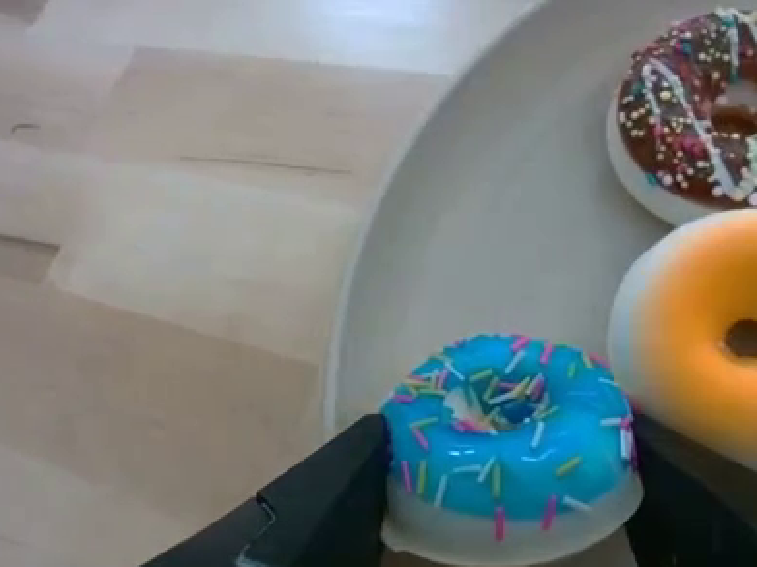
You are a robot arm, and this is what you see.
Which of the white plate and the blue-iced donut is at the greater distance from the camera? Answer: the white plate
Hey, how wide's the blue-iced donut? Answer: 1.4 inches
